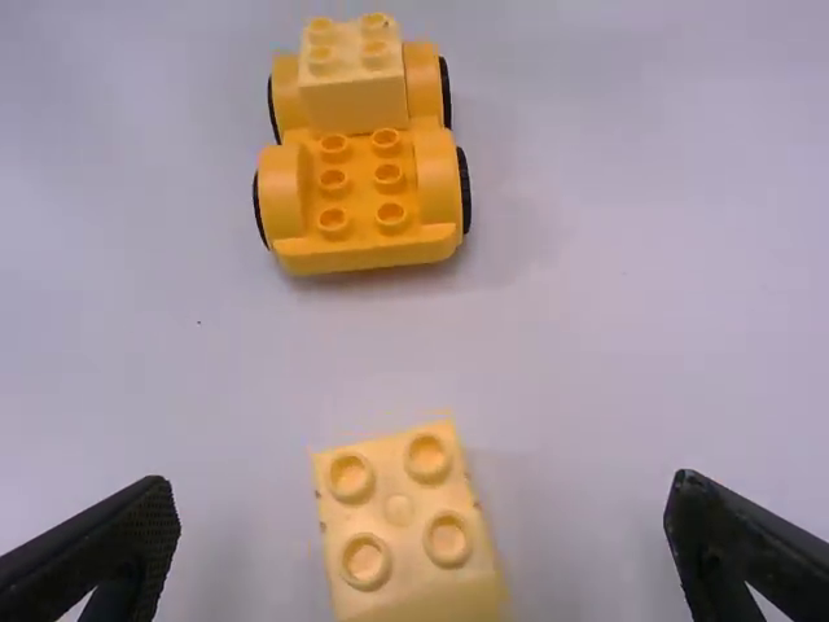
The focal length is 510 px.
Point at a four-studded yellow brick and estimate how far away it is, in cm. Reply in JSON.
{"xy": [415, 590], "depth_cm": 9.2}
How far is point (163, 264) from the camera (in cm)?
16.5
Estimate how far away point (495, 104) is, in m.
0.201
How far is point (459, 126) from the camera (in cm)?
19.5
